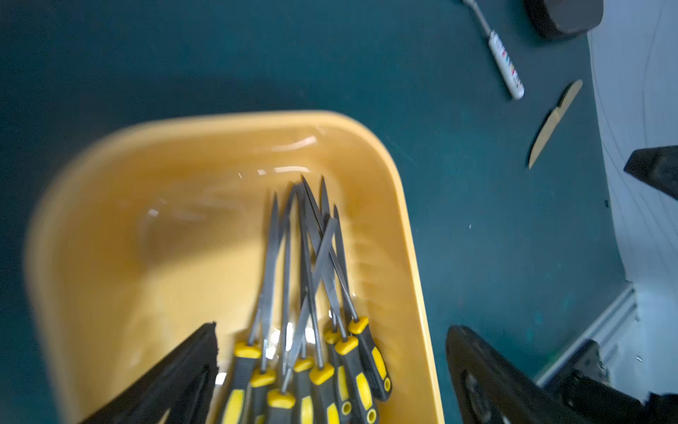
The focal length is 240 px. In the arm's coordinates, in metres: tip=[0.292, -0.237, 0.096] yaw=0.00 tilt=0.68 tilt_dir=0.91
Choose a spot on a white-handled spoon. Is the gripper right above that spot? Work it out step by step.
White-handled spoon: pixel (504, 62)
Where the gripper would land: (284, 285)
Gap right in the picture ≈ 0.271 m
Gap up in the picture ≈ 0.226 m
Picture right, in the arm's axes = (cos(yaw), sin(yaw)) = (cos(0.00), sin(0.00)) = (1.000, 0.000)
Picture up, in the arm's axes = (-sin(yaw), cos(yaw)) = (0.000, 1.000)
Move = gap right * picture right + gap up * picture up = 0.271 * (1.000, 0.000) + 0.226 * (0.000, 1.000) = (0.271, 0.226) m
New position = tip + move = (0.292, -0.237) + (0.271, 0.226) = (0.563, -0.011) m
Length of the move = sqrt(0.271^2 + 0.226^2) = 0.353 m
Lined up (within 0.02 m)? 0.353 >= 0.02, so no
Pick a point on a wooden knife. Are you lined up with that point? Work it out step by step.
Wooden knife: pixel (553, 122)
Where the gripper would land: (284, 285)
Gap right in the picture ≈ 0.392 m
Gap up in the picture ≈ 0.176 m
Picture right, in the arm's axes = (cos(yaw), sin(yaw)) = (cos(0.00), sin(0.00)) = (1.000, 0.000)
Picture up, in the arm's axes = (-sin(yaw), cos(yaw)) = (0.000, 1.000)
Move = gap right * picture right + gap up * picture up = 0.392 * (1.000, 0.000) + 0.176 * (0.000, 1.000) = (0.392, 0.176) m
New position = tip + move = (0.292, -0.237) + (0.392, 0.176) = (0.684, -0.061) m
Length of the move = sqrt(0.392^2 + 0.176^2) = 0.430 m
Lined up (within 0.02 m)? 0.430 >= 0.02, so no
